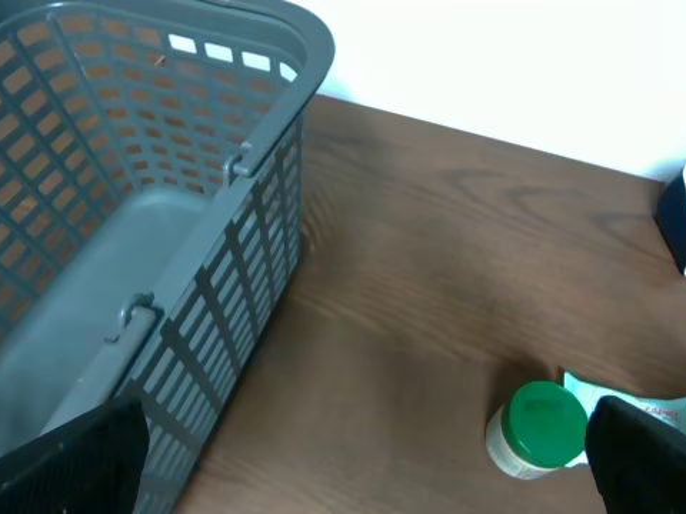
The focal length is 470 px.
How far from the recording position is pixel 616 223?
0.579 metres

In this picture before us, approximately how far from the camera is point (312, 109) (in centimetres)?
71.0

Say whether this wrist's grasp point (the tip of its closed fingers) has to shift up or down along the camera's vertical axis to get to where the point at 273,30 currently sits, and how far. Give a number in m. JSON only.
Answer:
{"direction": "up", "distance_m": 0.203}

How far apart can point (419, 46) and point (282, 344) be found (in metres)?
0.420

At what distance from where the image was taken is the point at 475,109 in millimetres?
646

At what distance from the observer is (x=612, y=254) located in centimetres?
55.4

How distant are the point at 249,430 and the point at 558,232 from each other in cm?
43.1

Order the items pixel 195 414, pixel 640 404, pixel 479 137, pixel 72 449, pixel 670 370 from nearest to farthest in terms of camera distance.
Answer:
pixel 72 449 < pixel 195 414 < pixel 640 404 < pixel 670 370 < pixel 479 137

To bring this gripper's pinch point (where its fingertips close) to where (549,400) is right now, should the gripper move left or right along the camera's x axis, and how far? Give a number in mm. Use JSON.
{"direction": "right", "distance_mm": 169}

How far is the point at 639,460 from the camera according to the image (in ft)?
0.251

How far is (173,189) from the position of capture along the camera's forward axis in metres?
0.568

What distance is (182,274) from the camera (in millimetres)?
231

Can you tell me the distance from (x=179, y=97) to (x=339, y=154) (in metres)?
0.259

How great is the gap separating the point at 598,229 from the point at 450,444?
0.338m

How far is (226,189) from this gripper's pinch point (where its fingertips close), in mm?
190

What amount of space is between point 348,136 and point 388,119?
0.233 feet

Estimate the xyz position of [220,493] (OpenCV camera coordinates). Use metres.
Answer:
(-0.110, 0.214, 0.422)

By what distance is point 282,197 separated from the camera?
14.59 inches

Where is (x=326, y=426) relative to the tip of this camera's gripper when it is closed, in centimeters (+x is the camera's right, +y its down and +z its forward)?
(-1.9, 13.1, 35.7)

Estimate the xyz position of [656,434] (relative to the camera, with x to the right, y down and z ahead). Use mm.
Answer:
(51, 29, 73)

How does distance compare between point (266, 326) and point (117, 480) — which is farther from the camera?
point (266, 326)

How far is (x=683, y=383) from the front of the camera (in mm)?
465

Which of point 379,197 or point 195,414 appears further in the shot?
point 379,197

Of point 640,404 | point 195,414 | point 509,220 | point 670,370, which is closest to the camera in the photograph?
point 195,414

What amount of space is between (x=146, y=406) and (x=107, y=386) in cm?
8.5

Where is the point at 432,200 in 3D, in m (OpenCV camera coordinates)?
(0.118, -0.074, 0.606)

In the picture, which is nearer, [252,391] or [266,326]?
[252,391]
